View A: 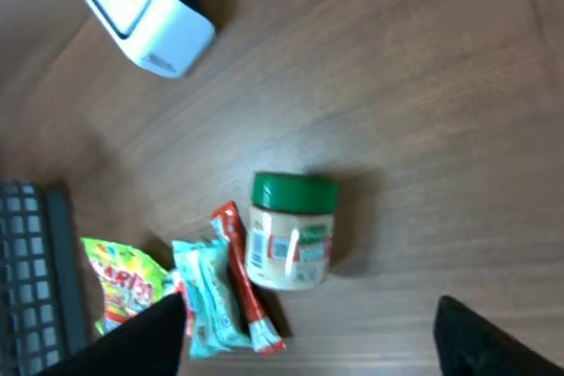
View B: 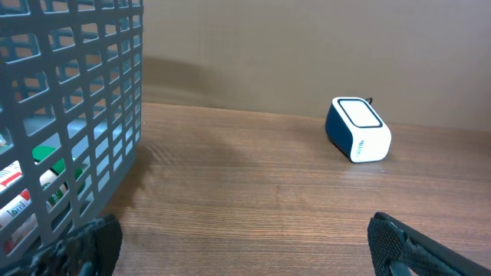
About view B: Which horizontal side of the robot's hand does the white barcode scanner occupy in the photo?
right
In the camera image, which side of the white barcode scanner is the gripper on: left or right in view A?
right
